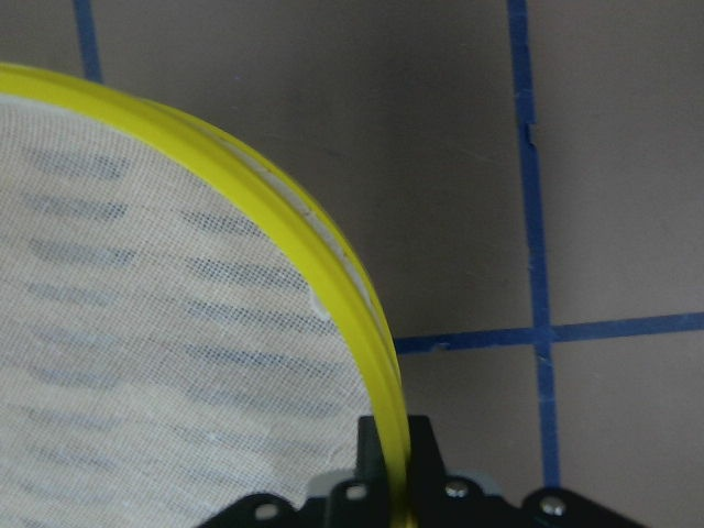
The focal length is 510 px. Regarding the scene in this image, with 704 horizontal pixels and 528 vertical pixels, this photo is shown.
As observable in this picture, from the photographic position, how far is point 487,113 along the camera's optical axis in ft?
0.922

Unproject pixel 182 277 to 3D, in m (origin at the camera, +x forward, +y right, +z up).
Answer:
(0.156, -0.053, -0.004)

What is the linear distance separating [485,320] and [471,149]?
9.8cm

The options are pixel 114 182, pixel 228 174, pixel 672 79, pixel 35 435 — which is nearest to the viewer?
pixel 228 174

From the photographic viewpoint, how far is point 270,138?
0.948 feet

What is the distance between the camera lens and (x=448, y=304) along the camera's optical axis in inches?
11.58

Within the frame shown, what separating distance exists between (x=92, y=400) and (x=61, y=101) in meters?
0.099

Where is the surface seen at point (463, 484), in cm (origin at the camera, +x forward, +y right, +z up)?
(11.5, 2.4, -4.9)

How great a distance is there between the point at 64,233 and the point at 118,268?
0.019m

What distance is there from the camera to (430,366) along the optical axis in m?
0.299

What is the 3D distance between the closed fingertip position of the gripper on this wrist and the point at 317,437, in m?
0.024

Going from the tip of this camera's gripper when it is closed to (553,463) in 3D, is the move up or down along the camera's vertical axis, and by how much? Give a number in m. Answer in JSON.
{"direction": "down", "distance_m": 0.062}

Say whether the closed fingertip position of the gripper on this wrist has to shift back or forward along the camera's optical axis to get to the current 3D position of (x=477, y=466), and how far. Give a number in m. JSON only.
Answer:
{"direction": "forward", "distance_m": 0.147}

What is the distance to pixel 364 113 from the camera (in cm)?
28.4

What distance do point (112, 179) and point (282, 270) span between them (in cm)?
5.6

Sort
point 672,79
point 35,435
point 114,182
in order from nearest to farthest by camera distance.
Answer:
1. point 114,182
2. point 35,435
3. point 672,79

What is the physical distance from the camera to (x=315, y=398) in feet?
0.522

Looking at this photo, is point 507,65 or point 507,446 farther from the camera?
point 507,446

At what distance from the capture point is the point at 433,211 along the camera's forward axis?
0.288m

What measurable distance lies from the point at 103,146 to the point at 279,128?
151 mm

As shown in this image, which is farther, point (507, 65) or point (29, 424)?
point (507, 65)

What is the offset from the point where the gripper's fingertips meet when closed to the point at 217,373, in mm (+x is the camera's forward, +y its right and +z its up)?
(2, -55, 23)

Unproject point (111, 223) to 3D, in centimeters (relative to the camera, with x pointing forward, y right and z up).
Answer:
(15.4, -7.3, 1.2)

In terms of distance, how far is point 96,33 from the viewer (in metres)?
0.286

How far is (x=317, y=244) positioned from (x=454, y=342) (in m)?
0.197

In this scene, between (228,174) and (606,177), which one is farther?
(606,177)

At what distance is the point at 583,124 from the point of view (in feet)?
0.917
